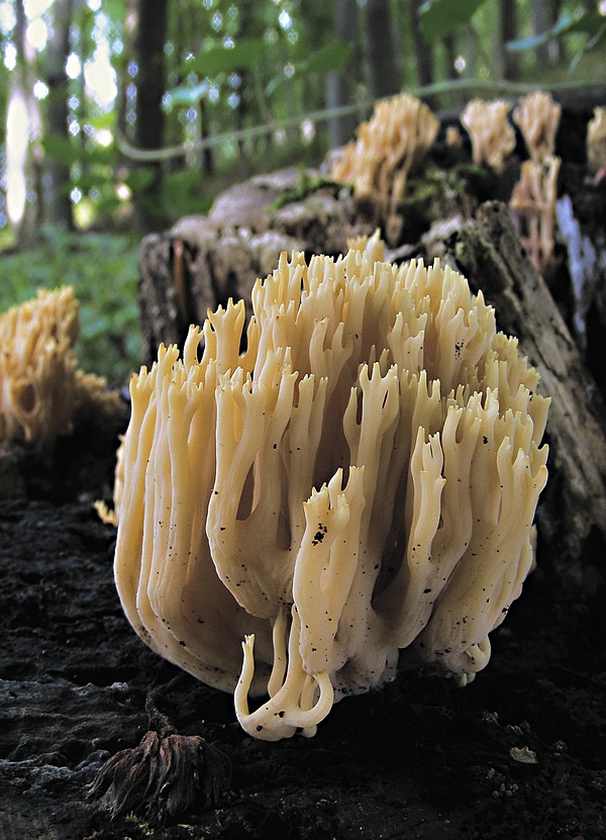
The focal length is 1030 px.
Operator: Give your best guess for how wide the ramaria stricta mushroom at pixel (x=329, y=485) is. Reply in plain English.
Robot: My estimate is 10.0 centimetres.
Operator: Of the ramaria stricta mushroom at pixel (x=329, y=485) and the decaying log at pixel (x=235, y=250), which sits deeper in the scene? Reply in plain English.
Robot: The decaying log is more distant.
